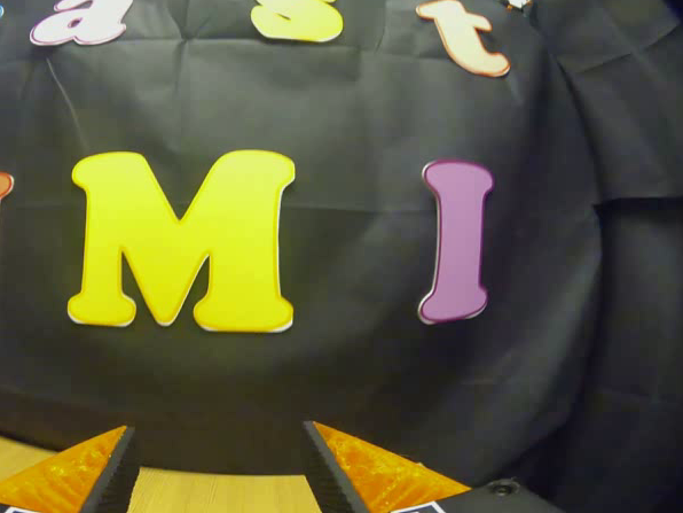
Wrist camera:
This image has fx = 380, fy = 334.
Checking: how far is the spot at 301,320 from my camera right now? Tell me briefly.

It's roughly 560 mm from the lens.

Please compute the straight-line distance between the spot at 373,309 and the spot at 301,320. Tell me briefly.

My estimate is 118 mm.

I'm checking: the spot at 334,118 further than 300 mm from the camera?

Yes

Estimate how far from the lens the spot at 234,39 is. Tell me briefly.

The depth is 568 mm.

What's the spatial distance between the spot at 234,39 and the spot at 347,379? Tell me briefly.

Somewhere around 728 mm.

